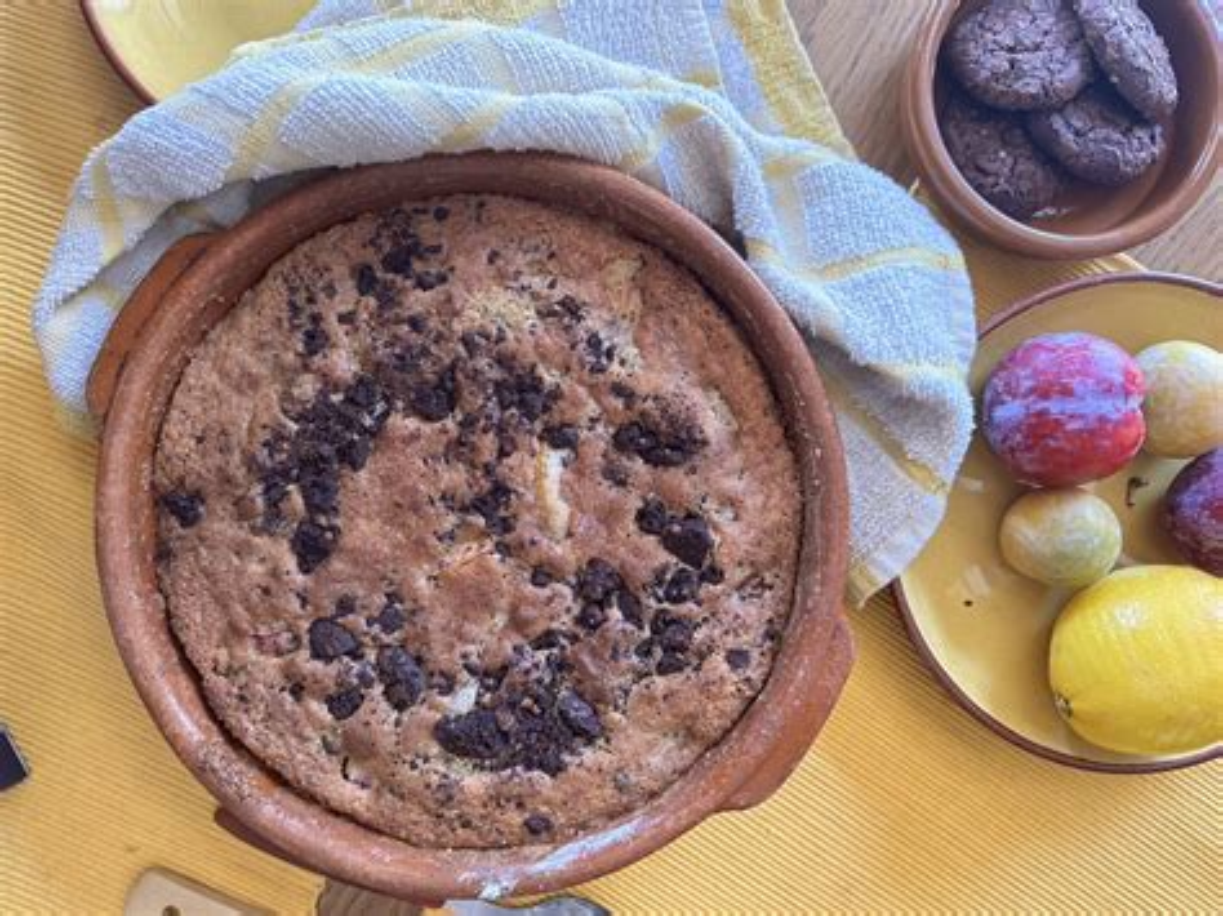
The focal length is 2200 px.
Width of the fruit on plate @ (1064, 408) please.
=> 6.1cm.
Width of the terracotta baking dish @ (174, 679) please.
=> 28.2cm.
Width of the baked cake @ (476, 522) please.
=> 23.2cm.
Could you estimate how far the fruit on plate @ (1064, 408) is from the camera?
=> 82.4cm.
